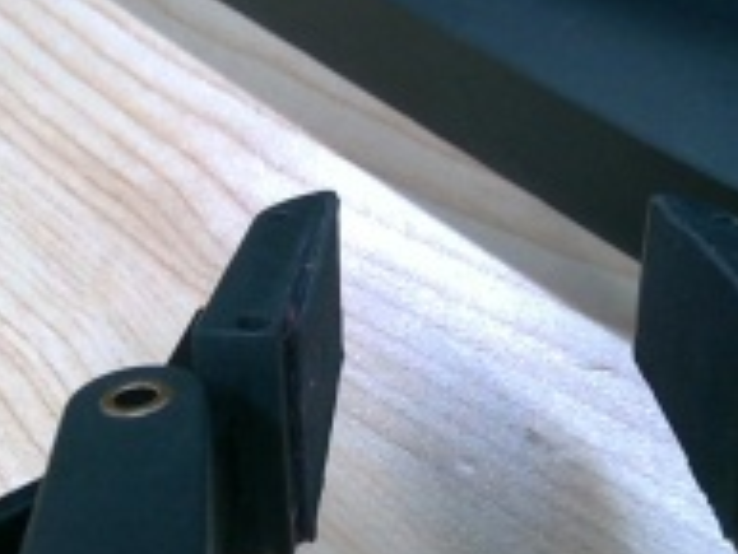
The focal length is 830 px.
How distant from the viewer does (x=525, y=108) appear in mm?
130

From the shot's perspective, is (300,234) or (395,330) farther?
(395,330)

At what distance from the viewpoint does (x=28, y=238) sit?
0.153 m

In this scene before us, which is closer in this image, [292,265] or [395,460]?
[292,265]

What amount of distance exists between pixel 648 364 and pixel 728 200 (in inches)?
1.04

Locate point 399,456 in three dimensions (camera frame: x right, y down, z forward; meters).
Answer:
(0.005, 0.027, 0.127)

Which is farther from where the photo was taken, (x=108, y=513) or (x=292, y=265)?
(x=292, y=265)

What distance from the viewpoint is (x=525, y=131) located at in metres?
0.134

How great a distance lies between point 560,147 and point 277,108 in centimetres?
6.0

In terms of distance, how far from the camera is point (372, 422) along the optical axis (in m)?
0.130

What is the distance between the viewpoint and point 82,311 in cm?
14.4

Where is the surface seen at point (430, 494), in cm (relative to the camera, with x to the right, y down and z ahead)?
(0.9, 3.2, 12.4)

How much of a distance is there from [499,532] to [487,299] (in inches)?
1.49

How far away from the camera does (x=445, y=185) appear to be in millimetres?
151

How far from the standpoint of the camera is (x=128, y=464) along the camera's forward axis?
0.209ft

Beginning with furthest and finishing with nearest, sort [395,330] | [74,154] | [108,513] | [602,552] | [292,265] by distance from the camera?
1. [74,154]
2. [395,330]
3. [602,552]
4. [292,265]
5. [108,513]

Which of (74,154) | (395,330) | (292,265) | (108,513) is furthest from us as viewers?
(74,154)

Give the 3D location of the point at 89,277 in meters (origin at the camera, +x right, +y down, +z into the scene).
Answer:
(-0.048, 0.000, 0.148)

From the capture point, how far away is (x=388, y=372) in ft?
0.440

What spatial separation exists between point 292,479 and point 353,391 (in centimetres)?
5.5

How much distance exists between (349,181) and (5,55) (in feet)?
0.268

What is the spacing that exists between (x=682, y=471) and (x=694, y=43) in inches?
3.46

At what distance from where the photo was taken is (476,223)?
14.7 cm
